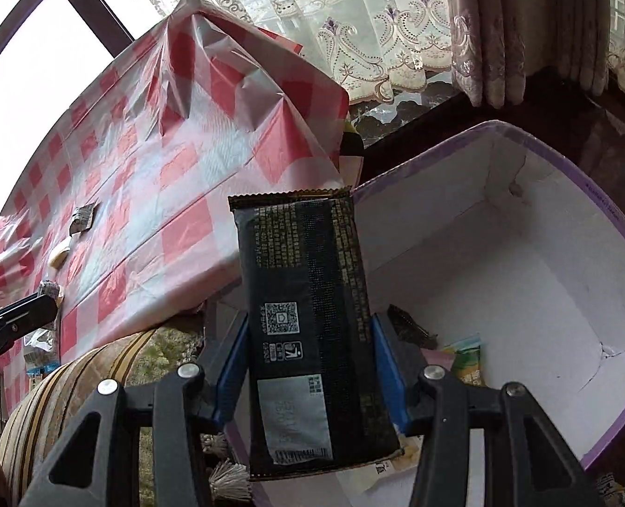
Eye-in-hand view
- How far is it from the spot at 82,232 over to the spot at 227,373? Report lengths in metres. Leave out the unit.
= 0.443
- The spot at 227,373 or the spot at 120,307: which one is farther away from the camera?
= spot at 120,307
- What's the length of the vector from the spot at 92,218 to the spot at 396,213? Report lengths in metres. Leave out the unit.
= 0.437
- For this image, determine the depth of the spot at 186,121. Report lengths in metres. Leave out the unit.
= 0.326
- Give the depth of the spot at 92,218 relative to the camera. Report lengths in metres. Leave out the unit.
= 0.355
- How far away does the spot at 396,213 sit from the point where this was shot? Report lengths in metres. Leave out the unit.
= 0.246
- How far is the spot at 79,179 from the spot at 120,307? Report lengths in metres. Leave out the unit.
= 0.455
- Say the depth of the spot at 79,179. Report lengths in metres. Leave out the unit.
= 0.455
